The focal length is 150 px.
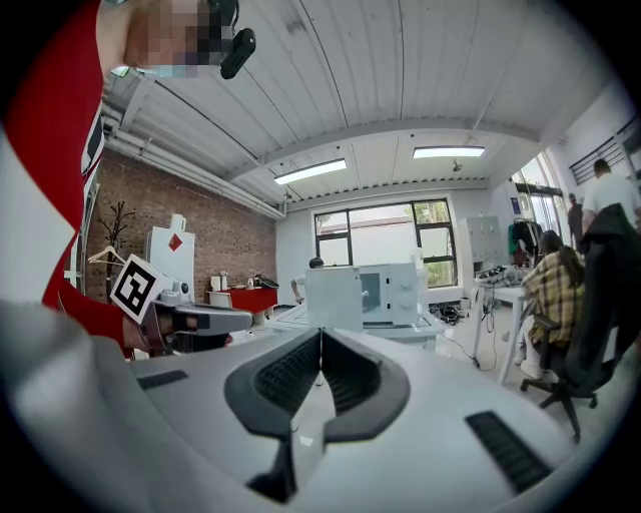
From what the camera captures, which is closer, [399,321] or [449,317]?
[399,321]

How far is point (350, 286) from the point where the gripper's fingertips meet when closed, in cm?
27.9

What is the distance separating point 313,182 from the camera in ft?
10.234

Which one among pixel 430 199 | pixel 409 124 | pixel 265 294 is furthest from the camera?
pixel 430 199

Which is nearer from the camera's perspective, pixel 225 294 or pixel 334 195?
pixel 225 294

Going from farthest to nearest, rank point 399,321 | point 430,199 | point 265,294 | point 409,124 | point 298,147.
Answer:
point 430,199 → point 265,294 → point 298,147 → point 409,124 → point 399,321

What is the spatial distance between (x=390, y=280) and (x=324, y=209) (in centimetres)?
361.9

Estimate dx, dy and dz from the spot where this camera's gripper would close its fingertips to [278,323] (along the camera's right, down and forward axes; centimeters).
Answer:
(-20.2, 28.3, 58.4)

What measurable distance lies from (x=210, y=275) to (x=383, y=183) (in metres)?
4.050

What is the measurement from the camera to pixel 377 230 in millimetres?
3669

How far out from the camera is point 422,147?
1589mm

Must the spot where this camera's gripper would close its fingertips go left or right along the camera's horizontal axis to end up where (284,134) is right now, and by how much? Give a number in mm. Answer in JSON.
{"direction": "left", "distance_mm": 509}

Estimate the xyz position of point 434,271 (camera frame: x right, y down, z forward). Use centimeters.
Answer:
(274.9, 40.2, 319.0)

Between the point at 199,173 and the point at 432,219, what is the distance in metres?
4.857

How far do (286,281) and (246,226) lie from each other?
177.1cm

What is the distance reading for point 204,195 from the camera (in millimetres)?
2210

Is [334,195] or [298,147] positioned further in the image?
[334,195]

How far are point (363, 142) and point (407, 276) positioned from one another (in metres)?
2.352

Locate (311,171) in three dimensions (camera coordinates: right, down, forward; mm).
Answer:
(-147, -1279, 2165)

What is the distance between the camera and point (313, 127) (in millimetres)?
1704

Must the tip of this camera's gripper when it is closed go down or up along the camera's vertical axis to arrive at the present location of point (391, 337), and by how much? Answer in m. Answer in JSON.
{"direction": "down", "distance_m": 0.252}

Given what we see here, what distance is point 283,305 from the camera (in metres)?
4.036

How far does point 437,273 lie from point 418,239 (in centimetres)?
95.0

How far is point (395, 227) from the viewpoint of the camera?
352.8 centimetres

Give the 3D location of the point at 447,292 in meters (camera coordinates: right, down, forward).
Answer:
(2.854, 0.852, 2.809)

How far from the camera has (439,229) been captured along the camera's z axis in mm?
3173

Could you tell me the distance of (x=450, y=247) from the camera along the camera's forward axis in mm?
3068
